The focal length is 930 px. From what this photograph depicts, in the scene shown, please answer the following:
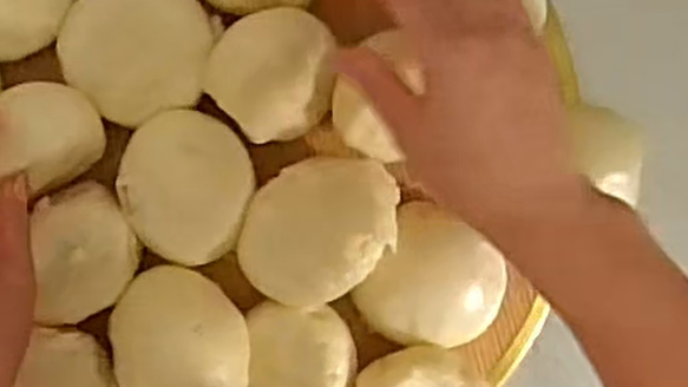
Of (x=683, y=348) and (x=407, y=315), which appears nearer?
(x=683, y=348)

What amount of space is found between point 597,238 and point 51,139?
25.8 centimetres

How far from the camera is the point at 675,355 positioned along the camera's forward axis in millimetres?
365

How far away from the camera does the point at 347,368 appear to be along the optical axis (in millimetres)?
499

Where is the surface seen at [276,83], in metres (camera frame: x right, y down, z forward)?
(-0.035, -0.057, 0.480)

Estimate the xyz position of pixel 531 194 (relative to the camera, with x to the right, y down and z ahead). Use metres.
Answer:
(0.075, 0.000, 0.388)

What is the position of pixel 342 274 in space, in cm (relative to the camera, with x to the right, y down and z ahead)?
(-0.1, 4.2, 48.6)

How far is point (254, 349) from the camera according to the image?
1.636ft

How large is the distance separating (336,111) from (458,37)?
4.74 inches

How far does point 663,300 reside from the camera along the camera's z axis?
37.0 cm

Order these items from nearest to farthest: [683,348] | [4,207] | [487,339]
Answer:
[683,348] → [4,207] → [487,339]

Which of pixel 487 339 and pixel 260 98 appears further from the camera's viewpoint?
pixel 487 339

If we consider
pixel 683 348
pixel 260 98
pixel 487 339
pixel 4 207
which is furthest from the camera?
pixel 487 339

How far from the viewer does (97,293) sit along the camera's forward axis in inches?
18.96

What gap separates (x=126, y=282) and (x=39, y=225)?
0.054 m

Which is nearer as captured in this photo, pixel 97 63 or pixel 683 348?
pixel 683 348

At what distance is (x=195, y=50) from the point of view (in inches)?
19.06

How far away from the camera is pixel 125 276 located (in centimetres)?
48.6

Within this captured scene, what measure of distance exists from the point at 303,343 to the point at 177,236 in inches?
3.43

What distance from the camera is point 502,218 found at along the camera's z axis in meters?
0.395

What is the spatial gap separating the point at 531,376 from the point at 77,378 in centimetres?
26.5

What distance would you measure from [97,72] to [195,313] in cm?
13.8

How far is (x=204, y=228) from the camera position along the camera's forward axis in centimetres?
48.6
